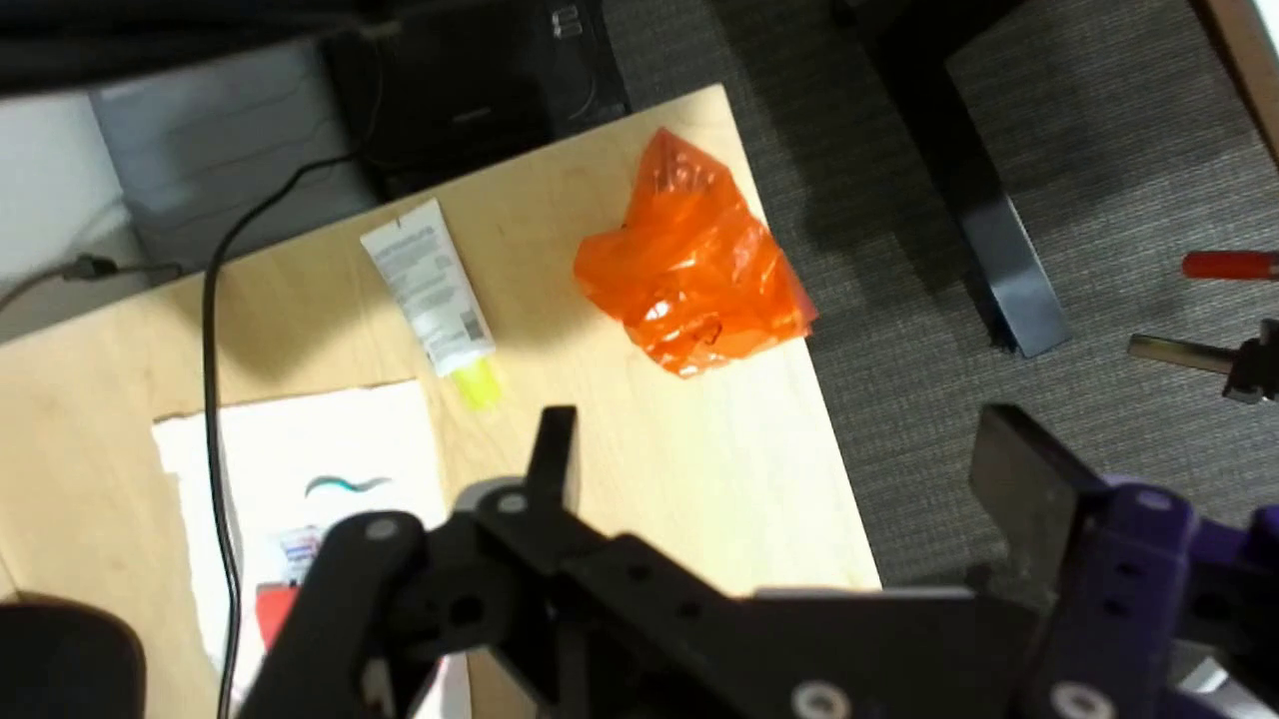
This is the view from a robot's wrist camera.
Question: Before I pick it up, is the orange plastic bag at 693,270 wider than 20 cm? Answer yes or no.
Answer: No.

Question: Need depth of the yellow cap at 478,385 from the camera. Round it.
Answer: The yellow cap at 478,385 is at a depth of 44 cm.

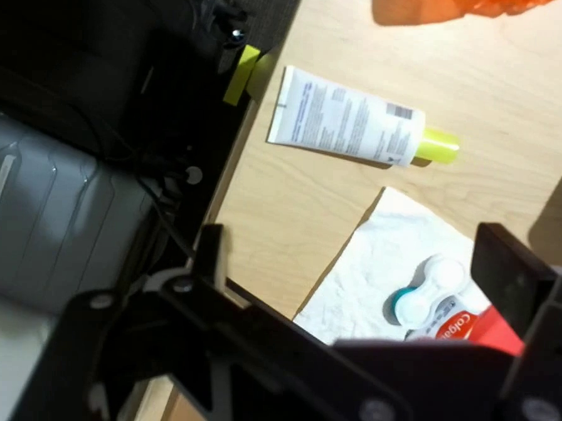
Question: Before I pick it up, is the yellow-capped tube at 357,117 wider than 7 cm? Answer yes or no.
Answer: No.

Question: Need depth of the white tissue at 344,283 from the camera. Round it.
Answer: The white tissue at 344,283 is at a depth of 35 cm.

